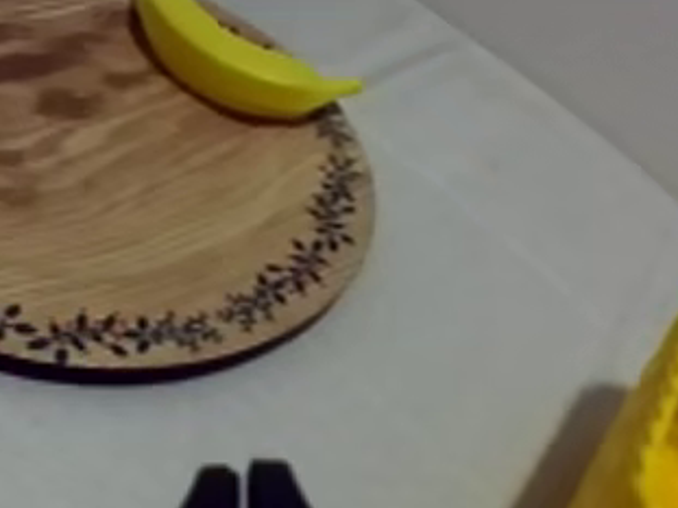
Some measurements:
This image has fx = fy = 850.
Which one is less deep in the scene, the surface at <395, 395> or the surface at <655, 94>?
the surface at <395, 395>
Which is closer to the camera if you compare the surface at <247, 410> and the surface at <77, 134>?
the surface at <247, 410>
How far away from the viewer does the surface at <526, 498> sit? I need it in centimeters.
approximately 35.5 centimeters
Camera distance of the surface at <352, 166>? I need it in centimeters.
approximately 44.5 centimeters
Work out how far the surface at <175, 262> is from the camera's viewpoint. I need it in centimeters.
approximately 35.9 centimeters
